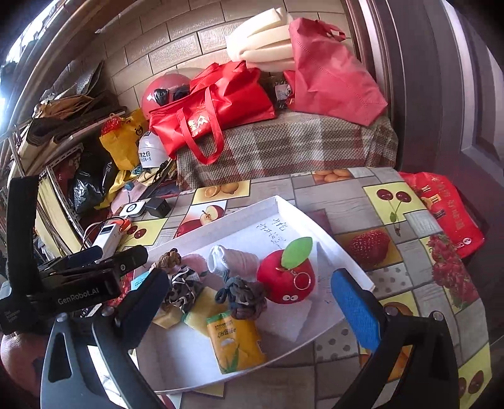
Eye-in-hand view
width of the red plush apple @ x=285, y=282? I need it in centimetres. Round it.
About 7 centimetres.
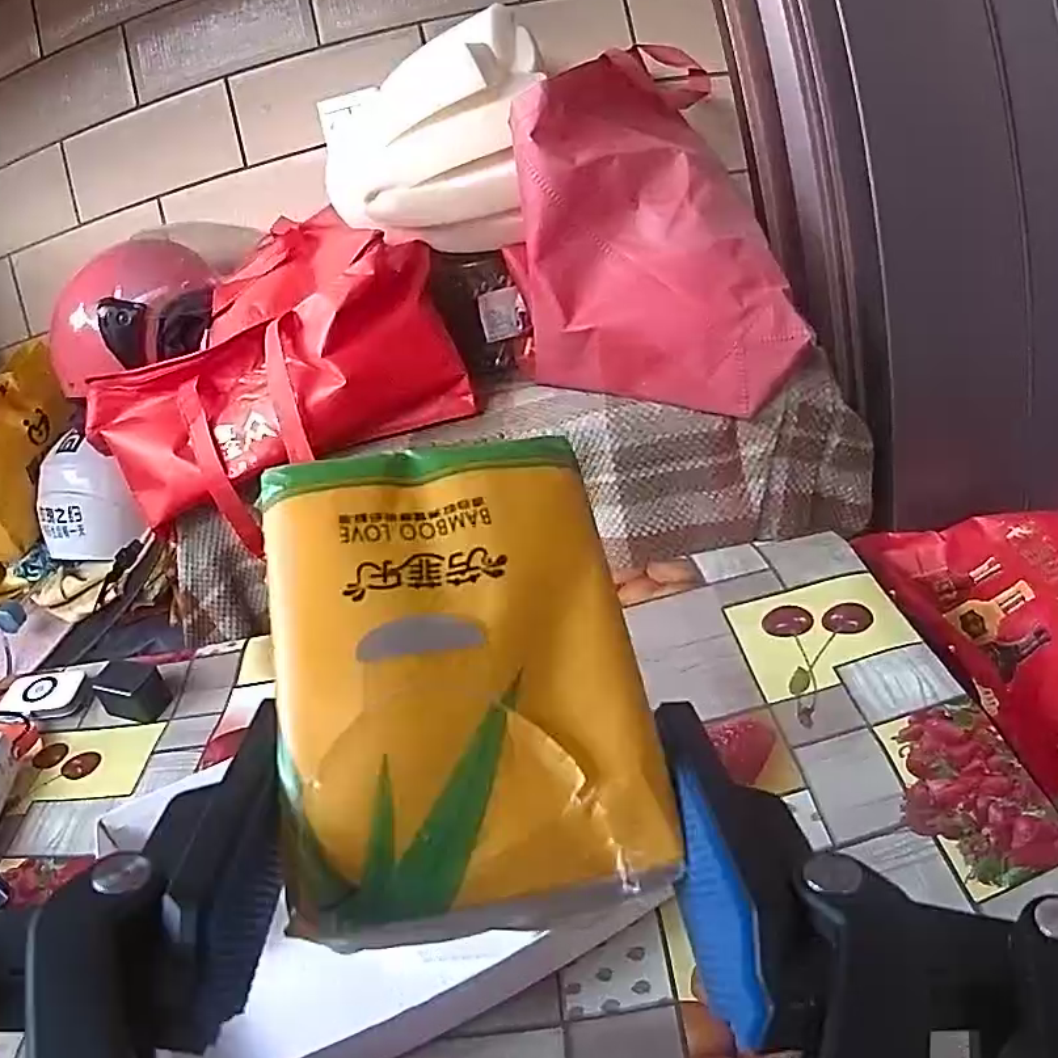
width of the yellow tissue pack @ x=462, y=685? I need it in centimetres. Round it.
About 5 centimetres.
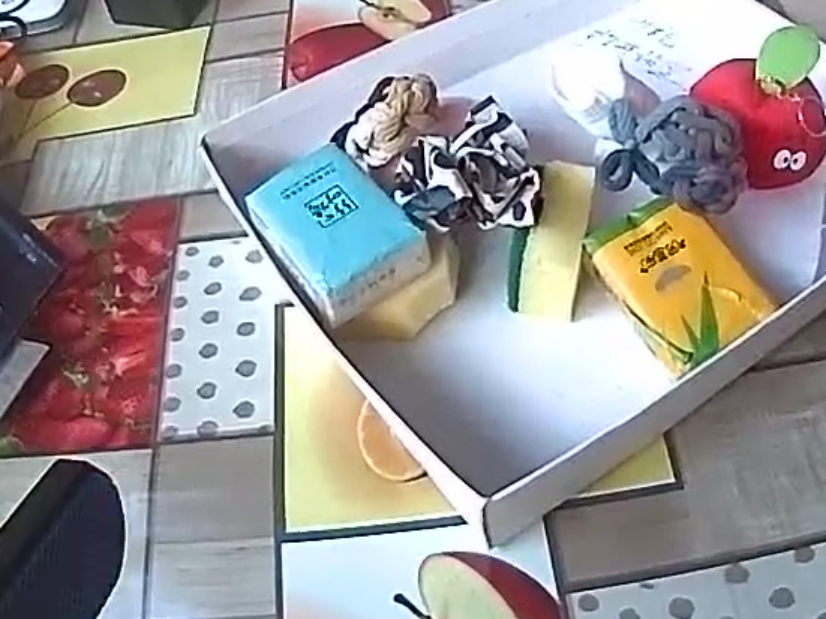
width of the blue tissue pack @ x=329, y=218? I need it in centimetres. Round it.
About 6 centimetres.
